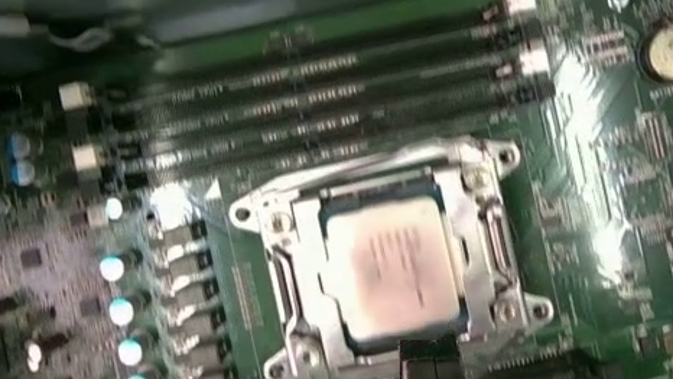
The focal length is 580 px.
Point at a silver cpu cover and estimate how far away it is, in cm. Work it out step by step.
Position in the image: (389, 246)
Endpoints: (275, 288), (510, 236)
Span in pixels = sqrt((510 - 275)^2 + (288 - 236)^2) = 241 px
True span: about 8.3 cm
Distance = focal length * true span / span in pixels = 580 * 8.3 / 241 = 20.0 cm
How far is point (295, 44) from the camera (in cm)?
20.0
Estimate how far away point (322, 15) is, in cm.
20.1
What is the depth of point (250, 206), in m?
0.198
